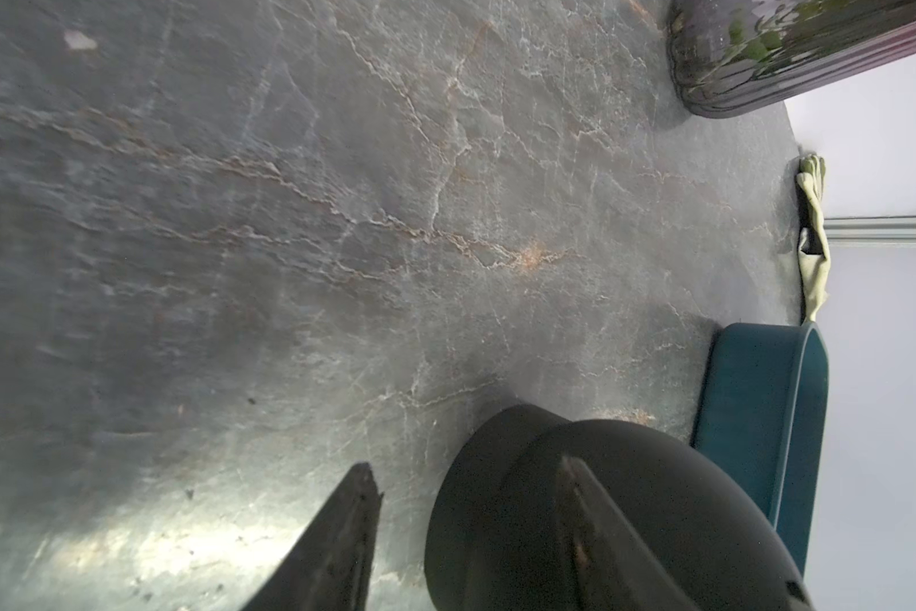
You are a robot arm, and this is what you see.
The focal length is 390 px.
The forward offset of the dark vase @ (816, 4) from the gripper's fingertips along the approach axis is 20.4 centimeters.
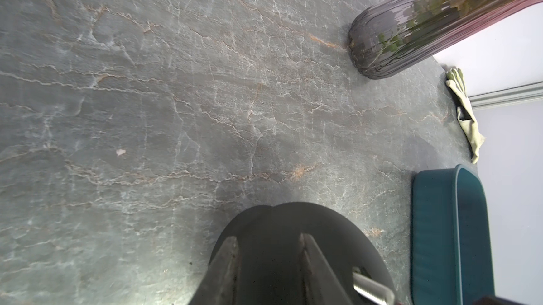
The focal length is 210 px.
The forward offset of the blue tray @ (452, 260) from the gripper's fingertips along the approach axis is 12.2 centimeters.
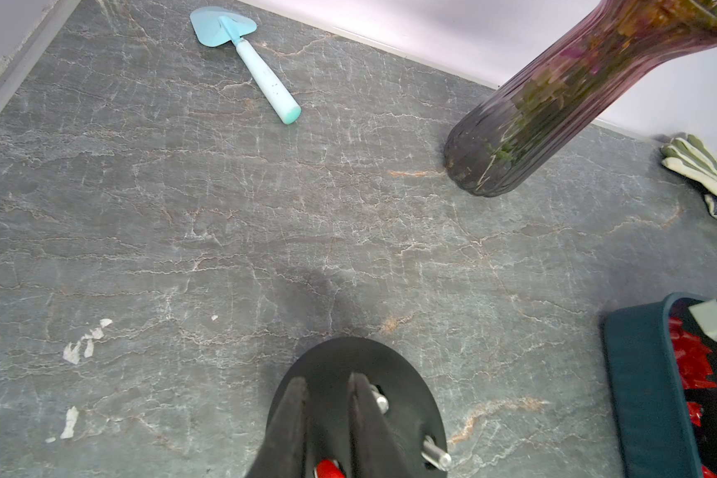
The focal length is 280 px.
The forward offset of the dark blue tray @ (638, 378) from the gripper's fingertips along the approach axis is 12.9 centimeters.
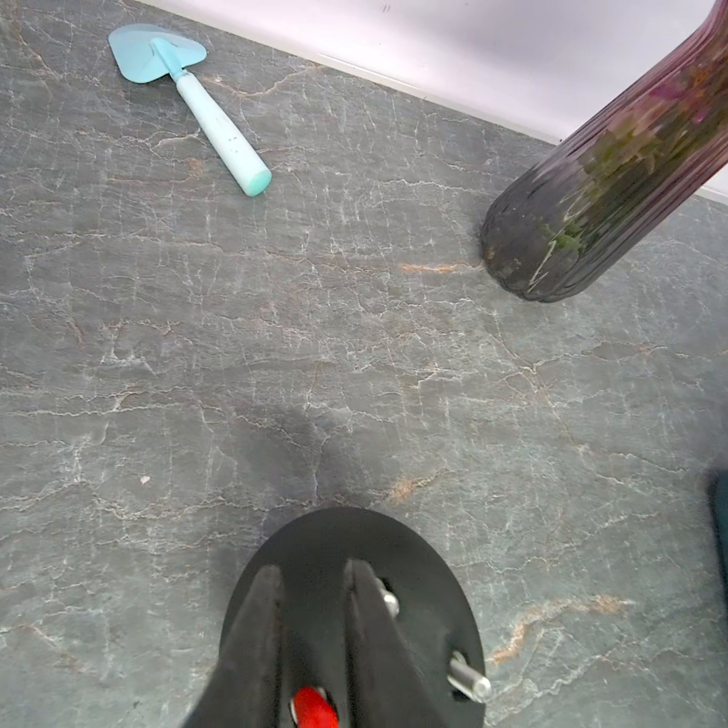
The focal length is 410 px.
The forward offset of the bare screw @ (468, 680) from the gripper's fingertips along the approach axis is 1.7 centimeters.
